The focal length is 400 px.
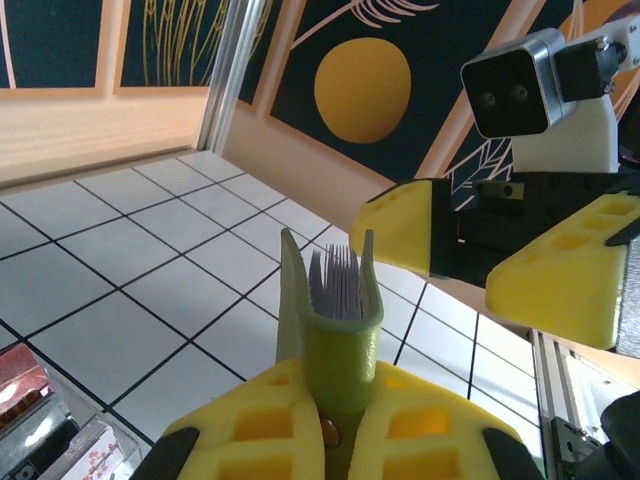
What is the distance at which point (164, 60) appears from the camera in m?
0.635

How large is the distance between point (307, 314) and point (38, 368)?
27.3cm

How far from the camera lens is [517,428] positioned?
1.584 ft

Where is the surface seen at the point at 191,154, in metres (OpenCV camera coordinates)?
(-0.240, -0.167, 0.749)

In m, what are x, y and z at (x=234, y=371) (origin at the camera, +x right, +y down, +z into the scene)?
(-0.084, 0.130, 0.396)

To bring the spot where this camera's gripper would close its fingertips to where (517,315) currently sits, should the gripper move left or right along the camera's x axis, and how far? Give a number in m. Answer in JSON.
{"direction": "right", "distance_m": 0.063}

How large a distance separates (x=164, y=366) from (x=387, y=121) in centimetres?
53.5

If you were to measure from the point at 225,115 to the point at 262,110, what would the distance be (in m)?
0.079

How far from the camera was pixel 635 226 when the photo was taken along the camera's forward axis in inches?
4.80

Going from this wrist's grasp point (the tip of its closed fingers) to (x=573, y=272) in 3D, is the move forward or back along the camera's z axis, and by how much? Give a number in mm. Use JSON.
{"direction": "forward", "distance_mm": 26}

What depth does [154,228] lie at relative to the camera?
529 millimetres

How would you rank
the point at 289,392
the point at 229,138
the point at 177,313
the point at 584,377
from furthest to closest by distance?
the point at 229,138 > the point at 584,377 > the point at 177,313 > the point at 289,392

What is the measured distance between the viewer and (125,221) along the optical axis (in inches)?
20.37

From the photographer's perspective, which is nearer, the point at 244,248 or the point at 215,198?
the point at 244,248

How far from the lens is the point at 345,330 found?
6.5 centimetres

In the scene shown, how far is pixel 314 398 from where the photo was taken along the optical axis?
0.242 feet

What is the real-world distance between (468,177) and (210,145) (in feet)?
1.688

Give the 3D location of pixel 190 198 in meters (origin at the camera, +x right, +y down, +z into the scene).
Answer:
(-0.201, -0.069, 0.623)

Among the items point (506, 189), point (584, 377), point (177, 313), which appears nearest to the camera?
point (506, 189)

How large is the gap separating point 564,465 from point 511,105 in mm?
450

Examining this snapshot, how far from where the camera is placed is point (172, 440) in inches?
2.37

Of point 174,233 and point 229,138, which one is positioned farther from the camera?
point 229,138

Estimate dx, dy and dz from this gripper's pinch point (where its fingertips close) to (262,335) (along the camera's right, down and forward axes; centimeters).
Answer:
(-6.5, 7.2, 35.6)

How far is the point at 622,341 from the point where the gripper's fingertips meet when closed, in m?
0.097

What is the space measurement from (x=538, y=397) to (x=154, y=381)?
0.507 m

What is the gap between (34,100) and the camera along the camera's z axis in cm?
48.4

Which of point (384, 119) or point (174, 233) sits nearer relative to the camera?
point (174, 233)
